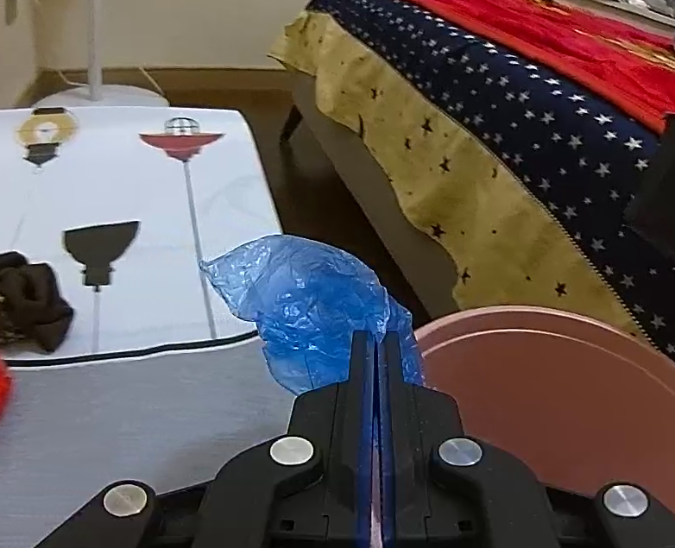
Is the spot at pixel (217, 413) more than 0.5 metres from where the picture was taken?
No
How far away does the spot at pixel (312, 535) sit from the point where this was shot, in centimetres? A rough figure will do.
~7 centimetres
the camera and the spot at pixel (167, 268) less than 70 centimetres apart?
Yes
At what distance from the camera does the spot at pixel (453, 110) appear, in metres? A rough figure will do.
~0.54 metres
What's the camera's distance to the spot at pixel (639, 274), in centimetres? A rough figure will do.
~33 centimetres
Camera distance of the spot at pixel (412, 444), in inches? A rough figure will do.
~3 inches
